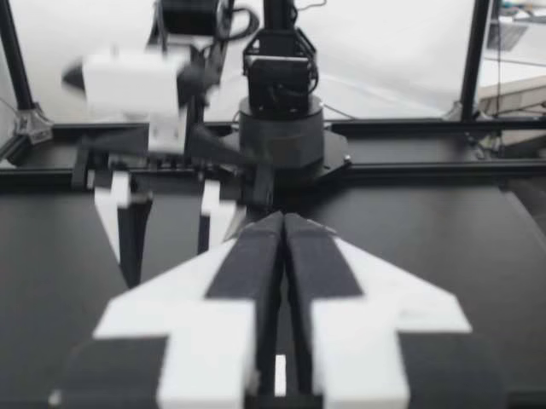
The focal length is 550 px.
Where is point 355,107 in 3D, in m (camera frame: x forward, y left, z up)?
(0.994, -0.119, 0.172)

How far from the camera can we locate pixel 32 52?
0.889 meters

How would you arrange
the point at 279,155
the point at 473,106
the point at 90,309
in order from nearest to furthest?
the point at 90,309
the point at 279,155
the point at 473,106

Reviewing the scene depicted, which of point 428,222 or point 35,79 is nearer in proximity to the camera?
point 428,222

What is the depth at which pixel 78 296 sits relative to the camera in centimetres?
56.2

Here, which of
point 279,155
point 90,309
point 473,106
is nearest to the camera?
point 90,309

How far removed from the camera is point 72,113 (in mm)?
958

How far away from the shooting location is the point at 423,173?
30.44 inches

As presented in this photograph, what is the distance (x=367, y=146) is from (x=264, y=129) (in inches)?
9.23

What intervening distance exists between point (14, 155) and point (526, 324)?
74.2cm

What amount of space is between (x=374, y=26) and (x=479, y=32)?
0.559 ft

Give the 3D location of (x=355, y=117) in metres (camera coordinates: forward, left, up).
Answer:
(0.990, -0.119, 0.154)

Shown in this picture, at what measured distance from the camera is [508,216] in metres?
0.681

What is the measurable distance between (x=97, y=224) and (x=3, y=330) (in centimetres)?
18.7

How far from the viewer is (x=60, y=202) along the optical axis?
2.388ft

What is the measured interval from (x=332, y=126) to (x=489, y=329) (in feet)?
1.578

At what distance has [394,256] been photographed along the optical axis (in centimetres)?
61.3

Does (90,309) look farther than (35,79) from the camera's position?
No

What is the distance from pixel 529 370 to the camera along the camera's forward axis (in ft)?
1.537

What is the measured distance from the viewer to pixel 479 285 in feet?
1.859

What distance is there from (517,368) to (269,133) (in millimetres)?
387

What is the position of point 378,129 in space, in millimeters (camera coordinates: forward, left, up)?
(909, -147, 122)
